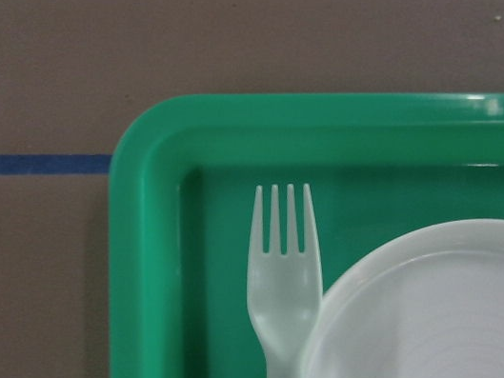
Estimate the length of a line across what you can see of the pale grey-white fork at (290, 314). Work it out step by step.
Physical span: about 2.5 cm
Opposite edges: (249, 314), (318, 314)
Span in pixels = 318 - 249 = 69 px
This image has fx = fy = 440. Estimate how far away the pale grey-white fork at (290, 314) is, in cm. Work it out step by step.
Depth = focal length * physical span / span in pixels = 440 * 2.5 / 69 = 15.9 cm
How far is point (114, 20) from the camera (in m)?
0.22
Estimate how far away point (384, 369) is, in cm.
19.8
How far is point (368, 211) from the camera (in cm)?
21.1
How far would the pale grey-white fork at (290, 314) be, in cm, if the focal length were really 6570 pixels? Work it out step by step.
Depth = focal length * physical span / span in pixels = 6570 * 2.5 / 69 = 238.0 cm
